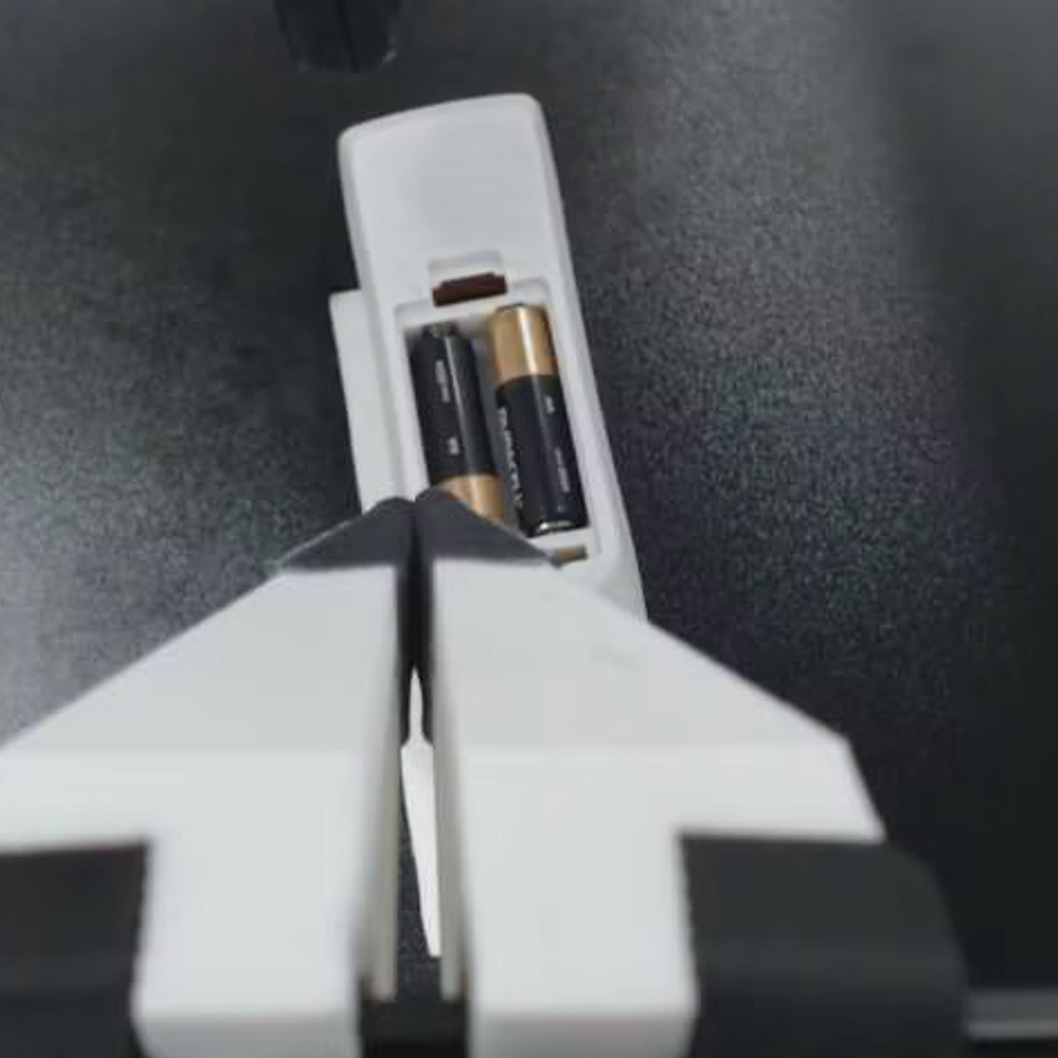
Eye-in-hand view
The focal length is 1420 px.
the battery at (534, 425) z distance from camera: 11.3 in.
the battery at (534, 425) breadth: 0.5 in.
